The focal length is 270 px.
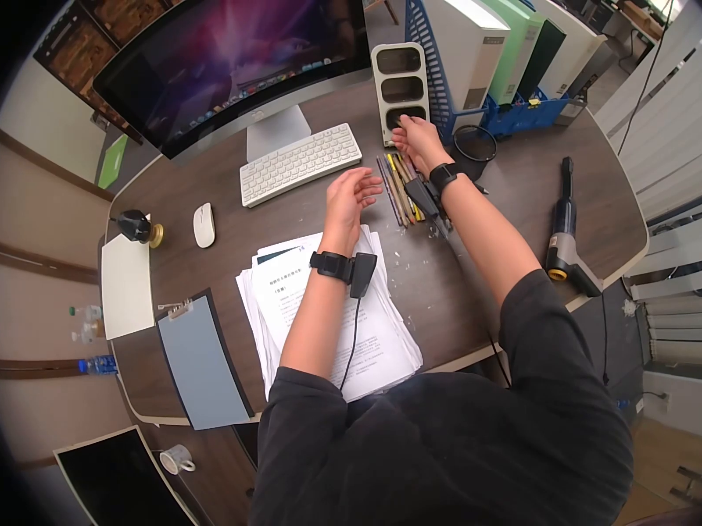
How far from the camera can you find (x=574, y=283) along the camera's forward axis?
41.9 centimetres

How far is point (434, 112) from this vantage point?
0.503 meters

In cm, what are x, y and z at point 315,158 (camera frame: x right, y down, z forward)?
(-8.3, -23.0, 56.0)

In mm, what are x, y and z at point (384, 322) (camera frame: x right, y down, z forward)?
(57, 103, 459)

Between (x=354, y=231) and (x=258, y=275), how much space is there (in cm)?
21.1

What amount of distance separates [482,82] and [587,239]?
43.9cm

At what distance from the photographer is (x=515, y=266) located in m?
0.302

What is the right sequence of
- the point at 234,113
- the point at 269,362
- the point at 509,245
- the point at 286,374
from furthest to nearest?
the point at 234,113, the point at 269,362, the point at 286,374, the point at 509,245

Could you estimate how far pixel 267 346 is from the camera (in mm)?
493

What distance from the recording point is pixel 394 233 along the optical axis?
52.5cm

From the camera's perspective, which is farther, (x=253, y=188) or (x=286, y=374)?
(x=253, y=188)

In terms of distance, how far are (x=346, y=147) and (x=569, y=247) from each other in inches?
20.49

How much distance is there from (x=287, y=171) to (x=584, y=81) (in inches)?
29.39

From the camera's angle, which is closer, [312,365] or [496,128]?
[312,365]

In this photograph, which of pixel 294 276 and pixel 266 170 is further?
pixel 266 170

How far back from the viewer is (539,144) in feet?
1.705

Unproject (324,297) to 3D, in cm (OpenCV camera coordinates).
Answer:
(-3.9, 5.1, 39.4)

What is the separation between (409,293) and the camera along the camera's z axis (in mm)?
499

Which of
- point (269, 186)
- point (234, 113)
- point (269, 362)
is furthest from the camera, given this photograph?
point (234, 113)

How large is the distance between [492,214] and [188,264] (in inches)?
26.10

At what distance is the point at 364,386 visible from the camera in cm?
43.8

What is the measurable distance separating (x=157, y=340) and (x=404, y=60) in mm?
933

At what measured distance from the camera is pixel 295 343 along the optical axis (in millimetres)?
378
